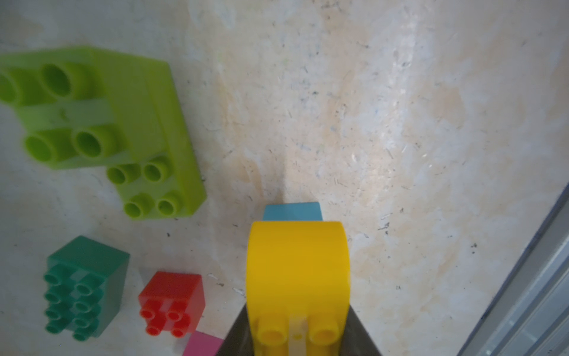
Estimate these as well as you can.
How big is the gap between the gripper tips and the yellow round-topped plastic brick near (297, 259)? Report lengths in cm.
I estimate 4.2 cm.
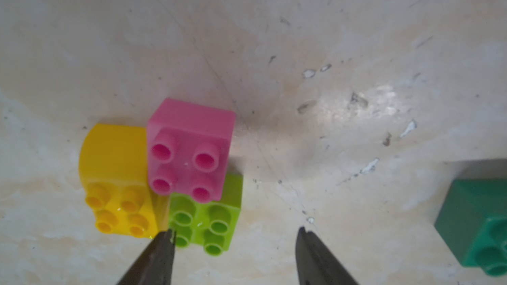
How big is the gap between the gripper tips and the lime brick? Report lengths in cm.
I estimate 1.4 cm.
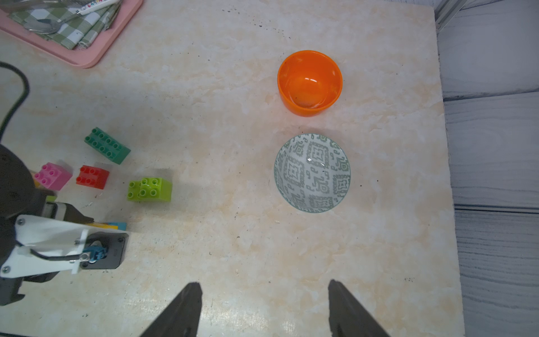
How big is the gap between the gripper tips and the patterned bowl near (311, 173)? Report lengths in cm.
I estimate 25.0 cm.
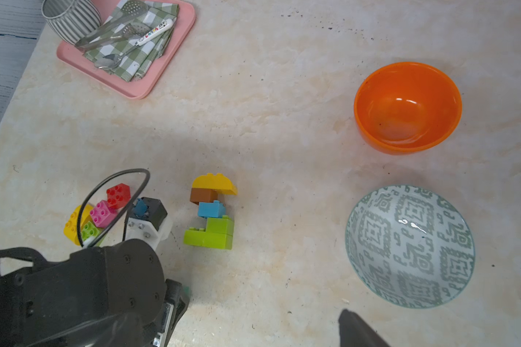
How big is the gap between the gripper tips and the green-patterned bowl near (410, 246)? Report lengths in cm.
I estimate 27.2 cm.
